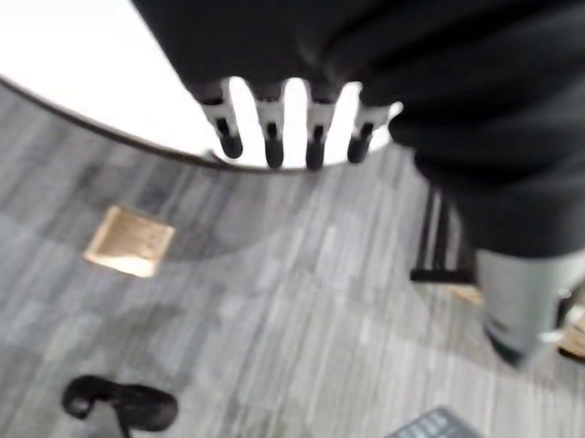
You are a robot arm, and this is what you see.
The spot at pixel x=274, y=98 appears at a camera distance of 10.3 cm.
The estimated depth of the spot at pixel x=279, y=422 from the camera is 65.2 cm.
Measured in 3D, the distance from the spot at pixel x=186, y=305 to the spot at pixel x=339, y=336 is 40.7 cm.
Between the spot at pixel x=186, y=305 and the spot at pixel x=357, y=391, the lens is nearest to the spot at pixel x=186, y=305.
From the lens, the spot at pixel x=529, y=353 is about 9.8 cm away.
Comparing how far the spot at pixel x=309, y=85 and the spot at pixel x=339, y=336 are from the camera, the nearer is the spot at pixel x=309, y=85.
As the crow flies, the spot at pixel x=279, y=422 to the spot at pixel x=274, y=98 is 75.0 cm.
